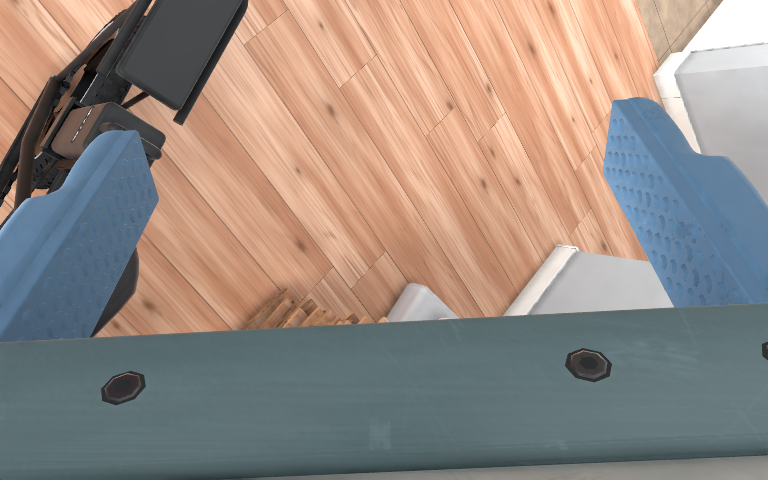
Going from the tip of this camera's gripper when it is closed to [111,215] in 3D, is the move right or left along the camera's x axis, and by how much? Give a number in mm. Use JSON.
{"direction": "left", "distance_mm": 56}

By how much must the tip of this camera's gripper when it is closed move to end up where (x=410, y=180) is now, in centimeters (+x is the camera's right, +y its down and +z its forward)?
(8.1, -15.5, 182.1)

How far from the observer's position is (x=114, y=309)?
80.7 centimetres

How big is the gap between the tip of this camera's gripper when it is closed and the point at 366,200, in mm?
1737

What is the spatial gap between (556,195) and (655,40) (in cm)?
82.0

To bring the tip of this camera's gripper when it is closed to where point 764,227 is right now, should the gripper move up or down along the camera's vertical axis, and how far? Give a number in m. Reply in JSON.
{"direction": "down", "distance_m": 0.019}

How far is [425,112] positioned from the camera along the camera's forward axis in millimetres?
1989

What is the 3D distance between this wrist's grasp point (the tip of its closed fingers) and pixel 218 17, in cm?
89.0

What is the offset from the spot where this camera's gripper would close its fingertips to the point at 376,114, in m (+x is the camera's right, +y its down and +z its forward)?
(-0.019, -0.332, 1.722)

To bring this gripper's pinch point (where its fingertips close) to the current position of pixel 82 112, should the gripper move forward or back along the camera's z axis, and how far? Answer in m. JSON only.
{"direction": "forward", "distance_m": 0.791}

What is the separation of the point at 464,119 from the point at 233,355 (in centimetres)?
206.4

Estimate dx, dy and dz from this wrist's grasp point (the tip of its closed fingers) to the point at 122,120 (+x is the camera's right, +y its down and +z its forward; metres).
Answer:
(-0.340, -0.135, 0.711)

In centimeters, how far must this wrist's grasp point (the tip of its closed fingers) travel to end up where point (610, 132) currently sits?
5.6

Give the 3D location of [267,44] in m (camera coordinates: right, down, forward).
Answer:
(-0.290, -0.487, 1.665)

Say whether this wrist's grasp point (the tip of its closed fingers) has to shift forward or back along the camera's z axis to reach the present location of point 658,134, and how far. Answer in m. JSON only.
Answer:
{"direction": "back", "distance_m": 0.024}

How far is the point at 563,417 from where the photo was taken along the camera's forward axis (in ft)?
0.216

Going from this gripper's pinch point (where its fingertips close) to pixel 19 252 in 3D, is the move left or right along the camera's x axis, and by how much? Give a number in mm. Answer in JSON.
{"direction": "left", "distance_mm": 62}

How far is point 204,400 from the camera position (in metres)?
0.071

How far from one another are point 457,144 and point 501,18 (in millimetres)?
438

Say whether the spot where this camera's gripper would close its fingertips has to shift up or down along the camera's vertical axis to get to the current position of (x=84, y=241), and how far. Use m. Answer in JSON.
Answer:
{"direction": "down", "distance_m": 0.022}
